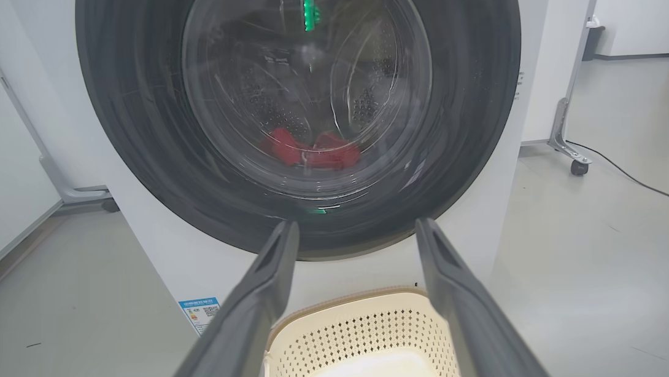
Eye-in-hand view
Estimate how far from the lens pixel x=181, y=271 is. Give it in inches. Digits only.

18.9

Depth estimate for the red clothes @ x=313, y=150, please. Give it in inches. Digits only.

17.4

I want to know how far pixel x=477, y=95 is from the camera. Give it in inches. Digits only.

13.1

What depth would a depth sensor at the camera report for pixel x=479, y=169 (inches)? Digits only.

14.6

Of pixel x=342, y=150 and pixel x=479, y=171, which lies nearer to the camera?

pixel x=479, y=171

How much distance separates the camera from pixel x=358, y=272 (inches)? Digits only.

19.8

If I'm looking through this camera, how far away is pixel x=159, y=162 (inches)? Digits only.

14.1

